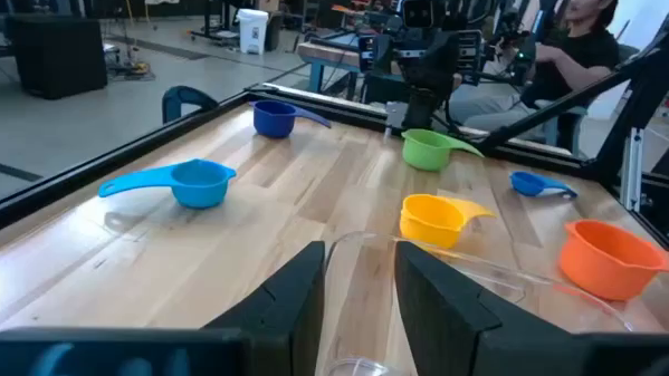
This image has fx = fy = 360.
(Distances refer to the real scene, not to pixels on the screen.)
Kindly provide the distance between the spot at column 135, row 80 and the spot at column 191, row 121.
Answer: Roughly 11.6 feet.
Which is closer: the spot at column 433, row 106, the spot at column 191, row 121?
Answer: The spot at column 191, row 121.
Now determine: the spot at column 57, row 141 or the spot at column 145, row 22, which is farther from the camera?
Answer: The spot at column 145, row 22.
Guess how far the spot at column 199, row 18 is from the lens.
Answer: Roughly 18.6 feet.
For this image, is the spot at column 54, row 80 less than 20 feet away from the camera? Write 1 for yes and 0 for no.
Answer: 1
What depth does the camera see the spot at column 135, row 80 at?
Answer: Roughly 11.7 feet.
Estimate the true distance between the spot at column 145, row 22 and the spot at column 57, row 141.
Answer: Roughly 13.6 feet.
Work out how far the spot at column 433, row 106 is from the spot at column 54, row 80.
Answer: Roughly 10.6 feet.
